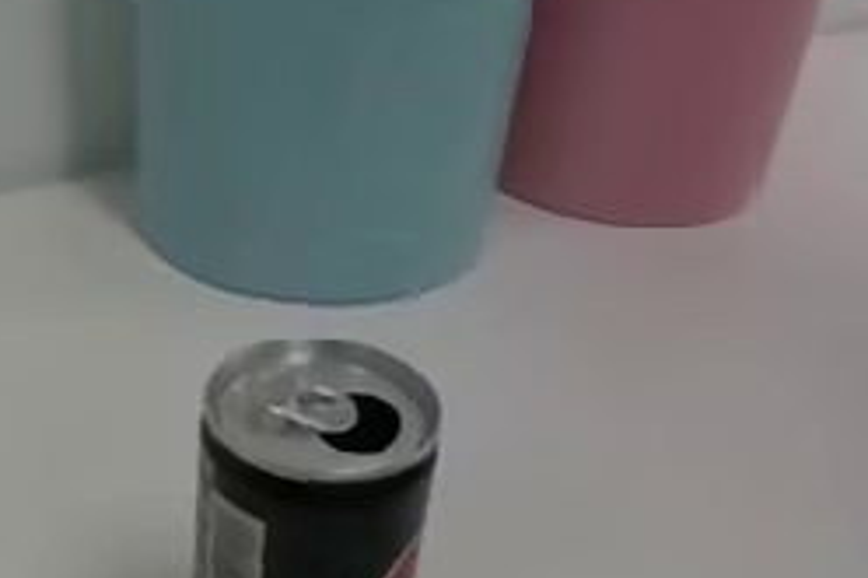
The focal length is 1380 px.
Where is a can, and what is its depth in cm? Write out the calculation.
Pixel: (313, 495)
Opposite edges: (197, 565), (414, 575)
Apparent size = √((414 - 197)² + (575 - 565)²) = 217 px
True size ≈ 4.9 cm
Distance from the camera = focal length · true size / apparent size = 1380 · 4.9 / 217 = 31.2 cm
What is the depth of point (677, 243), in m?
0.599
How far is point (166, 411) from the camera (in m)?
0.479
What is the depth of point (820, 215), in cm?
62.7
